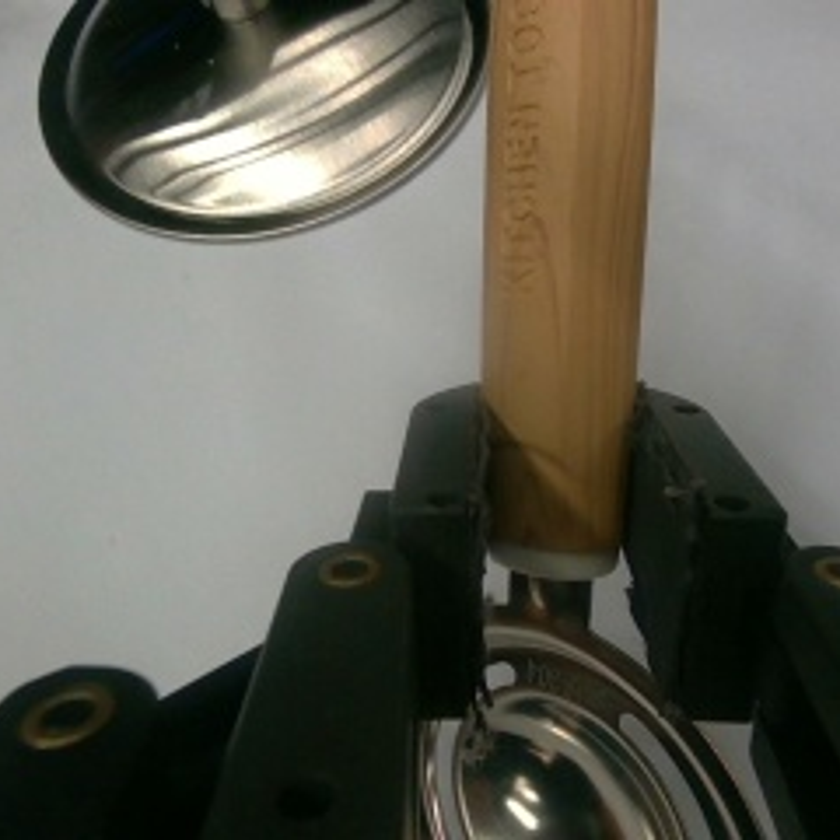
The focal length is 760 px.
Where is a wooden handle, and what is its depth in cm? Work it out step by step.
Pixel: (575, 43)
Edge pixels: (485, 274), (639, 283)
Apparent span = √((639 − 485)² + (283 − 274)²) = 154 px
Physical span ≈ 1.9 cm
Depth = focal length × physical span / apparent span = 760 × 1.9 / 154 = 9.4 cm
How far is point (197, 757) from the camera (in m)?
0.064
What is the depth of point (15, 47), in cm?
25.7
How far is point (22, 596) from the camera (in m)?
0.184
